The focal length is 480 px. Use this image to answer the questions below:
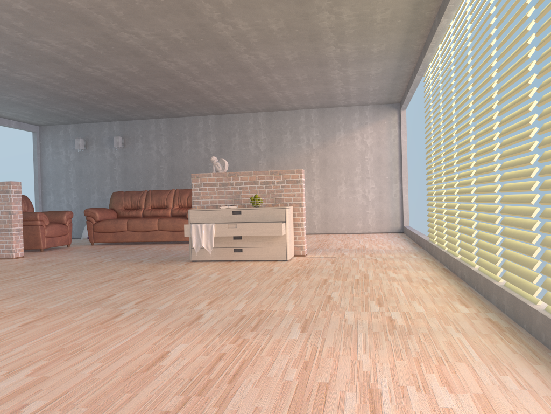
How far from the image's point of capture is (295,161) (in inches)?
373

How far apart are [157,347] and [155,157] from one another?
8.13m

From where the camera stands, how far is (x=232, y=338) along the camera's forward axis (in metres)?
2.38

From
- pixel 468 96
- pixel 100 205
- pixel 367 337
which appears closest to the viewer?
pixel 367 337

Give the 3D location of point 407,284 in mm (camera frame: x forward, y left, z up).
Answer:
(3708, -1027, -604)

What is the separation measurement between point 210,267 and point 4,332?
2.54 meters

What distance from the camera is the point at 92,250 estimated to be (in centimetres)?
744

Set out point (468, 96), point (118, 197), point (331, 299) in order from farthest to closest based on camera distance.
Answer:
point (118, 197) > point (468, 96) > point (331, 299)

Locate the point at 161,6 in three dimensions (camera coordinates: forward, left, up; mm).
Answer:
(4327, 1037, 1813)

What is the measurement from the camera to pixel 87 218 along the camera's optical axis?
8.36 metres

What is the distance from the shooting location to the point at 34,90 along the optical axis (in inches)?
287

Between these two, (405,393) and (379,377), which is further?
(379,377)

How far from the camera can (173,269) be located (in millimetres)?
5002

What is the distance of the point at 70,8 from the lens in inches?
169

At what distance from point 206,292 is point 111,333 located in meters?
1.13

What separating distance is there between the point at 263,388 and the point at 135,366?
24.3 inches

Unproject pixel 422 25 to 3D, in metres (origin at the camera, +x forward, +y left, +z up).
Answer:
(5.00, -1.54, 1.90)

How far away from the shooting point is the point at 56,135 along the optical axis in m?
10.4

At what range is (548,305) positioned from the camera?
2.20m

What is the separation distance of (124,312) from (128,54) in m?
3.68

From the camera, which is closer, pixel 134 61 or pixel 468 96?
pixel 468 96

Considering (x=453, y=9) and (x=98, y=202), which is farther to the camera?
(x=98, y=202)

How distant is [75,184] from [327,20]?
24.5ft
